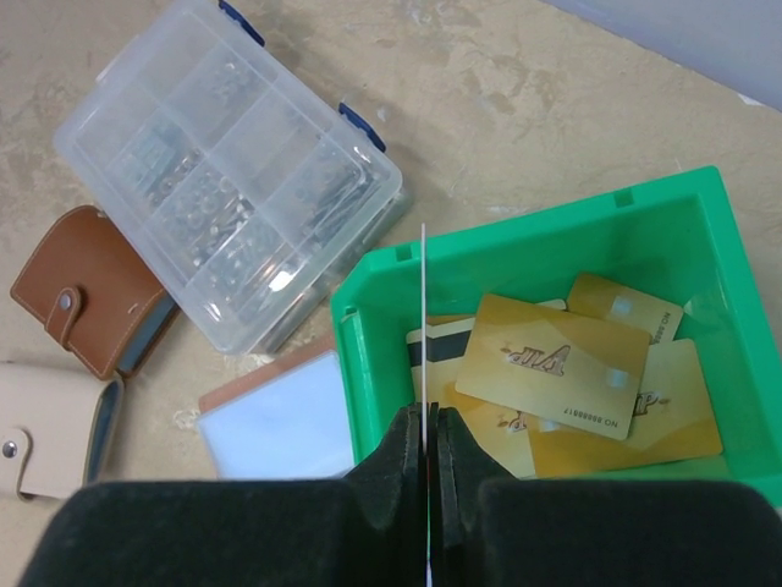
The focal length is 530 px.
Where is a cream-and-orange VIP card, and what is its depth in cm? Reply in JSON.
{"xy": [551, 366], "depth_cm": 26.4}
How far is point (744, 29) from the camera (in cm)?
27.8
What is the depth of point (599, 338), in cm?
26.2
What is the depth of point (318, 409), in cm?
28.0
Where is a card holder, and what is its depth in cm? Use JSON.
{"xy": [37, 416], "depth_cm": 32.0}
